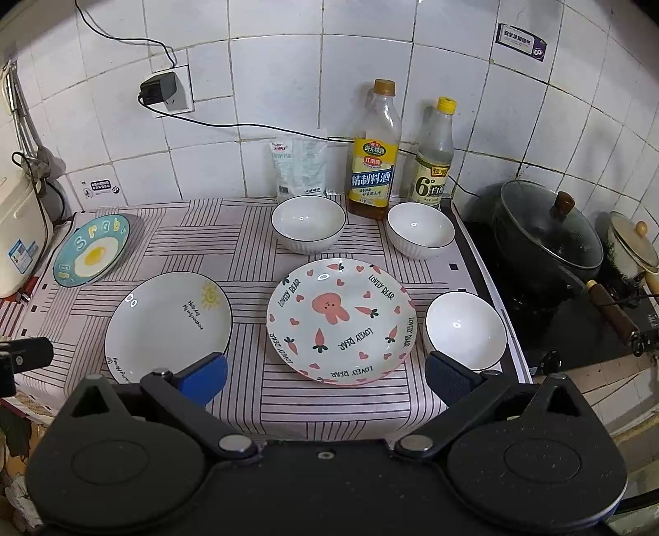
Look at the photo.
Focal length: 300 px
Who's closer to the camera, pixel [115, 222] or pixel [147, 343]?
Pixel [147, 343].

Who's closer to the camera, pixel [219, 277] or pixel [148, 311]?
Pixel [148, 311].

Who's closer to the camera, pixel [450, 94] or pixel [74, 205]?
Pixel [450, 94].

